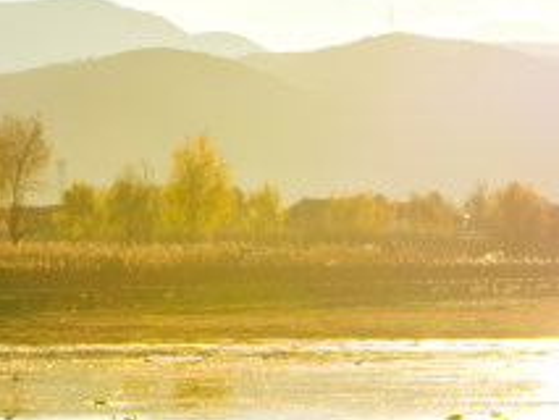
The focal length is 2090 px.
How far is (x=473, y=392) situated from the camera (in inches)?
2549

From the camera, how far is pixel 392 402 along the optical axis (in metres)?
60.9

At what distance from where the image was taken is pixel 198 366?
253 feet

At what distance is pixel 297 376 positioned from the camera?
71.5m

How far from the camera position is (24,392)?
65.6 m

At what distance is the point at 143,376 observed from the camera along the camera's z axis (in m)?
71.9

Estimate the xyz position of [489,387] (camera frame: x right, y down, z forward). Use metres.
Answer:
(6.73, 5.68, 66.78)

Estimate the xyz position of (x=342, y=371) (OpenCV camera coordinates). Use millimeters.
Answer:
(2232, 5704, 73863)

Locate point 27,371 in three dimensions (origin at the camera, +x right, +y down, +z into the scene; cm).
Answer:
(-890, 571, 7449)

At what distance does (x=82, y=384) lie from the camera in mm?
68682

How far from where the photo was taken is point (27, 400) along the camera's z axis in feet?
206

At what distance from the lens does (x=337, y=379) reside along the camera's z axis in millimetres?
70185
